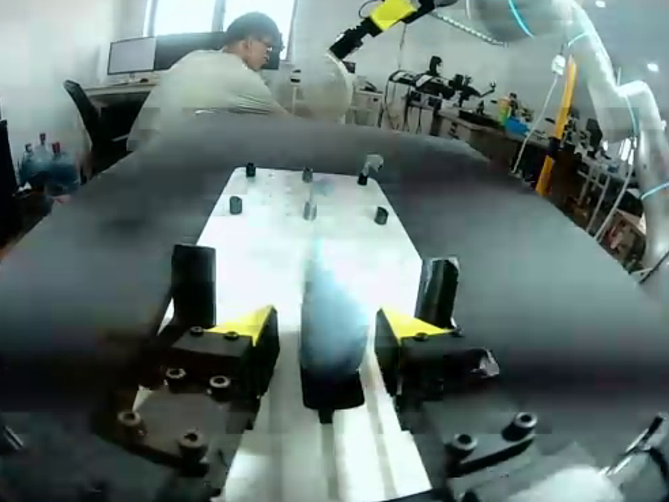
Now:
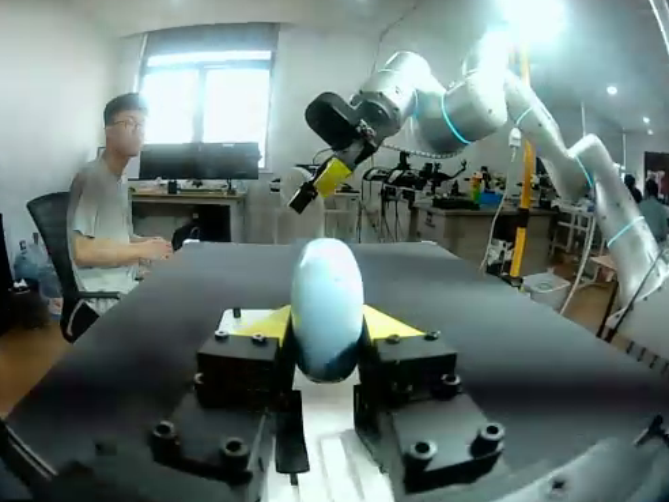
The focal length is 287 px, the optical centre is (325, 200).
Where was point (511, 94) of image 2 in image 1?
[567, 12]
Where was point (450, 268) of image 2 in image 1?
[487, 169]
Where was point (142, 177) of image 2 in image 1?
[156, 68]
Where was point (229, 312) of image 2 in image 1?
[240, 171]
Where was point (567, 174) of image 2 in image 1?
[614, 112]
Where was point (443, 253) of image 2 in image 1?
[476, 155]
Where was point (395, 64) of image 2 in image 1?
out of view
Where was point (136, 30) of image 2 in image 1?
out of view
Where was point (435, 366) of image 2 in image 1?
on the gripper
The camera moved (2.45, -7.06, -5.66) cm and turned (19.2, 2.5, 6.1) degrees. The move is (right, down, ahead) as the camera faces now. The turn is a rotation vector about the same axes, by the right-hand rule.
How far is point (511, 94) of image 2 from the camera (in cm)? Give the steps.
Same point in image 1: (567, 12)
Lens distortion: too large to triangulate
Estimated depth ≈ 58.4 cm
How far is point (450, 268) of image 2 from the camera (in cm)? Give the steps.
Same point in image 1: (487, 169)
Lens distortion: too large to triangulate
Estimated depth ≈ 55.9 cm
